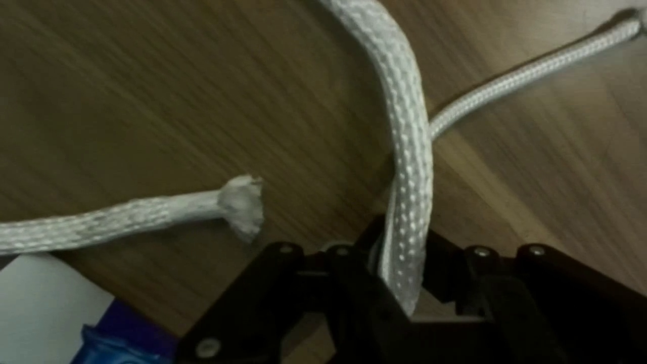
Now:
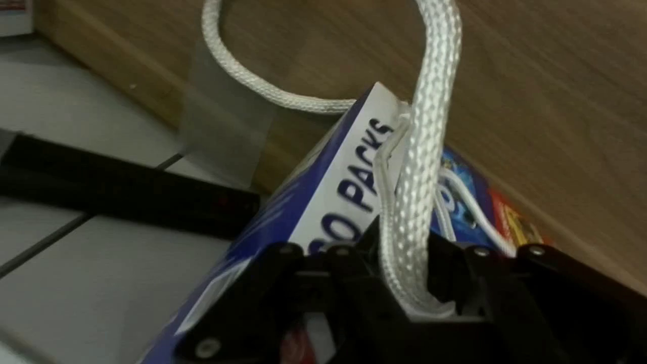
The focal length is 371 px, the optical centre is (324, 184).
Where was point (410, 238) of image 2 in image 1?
moved
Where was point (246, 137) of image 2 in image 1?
out of view
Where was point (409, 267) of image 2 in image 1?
moved
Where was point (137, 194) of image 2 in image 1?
out of view
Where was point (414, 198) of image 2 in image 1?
moved
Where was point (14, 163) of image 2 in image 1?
out of view
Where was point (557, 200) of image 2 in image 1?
out of view
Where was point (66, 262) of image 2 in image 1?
out of view
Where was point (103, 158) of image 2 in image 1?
out of view
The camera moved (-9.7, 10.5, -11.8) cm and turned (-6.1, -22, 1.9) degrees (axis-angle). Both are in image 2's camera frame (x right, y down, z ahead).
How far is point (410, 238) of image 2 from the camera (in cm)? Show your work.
Same point in image 1: it moved, so can't triangulate
Depth ≈ 13.9 cm
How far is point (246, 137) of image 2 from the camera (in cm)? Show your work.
Same point in image 1: out of view, so can't triangulate
Depth ≈ 38.5 cm
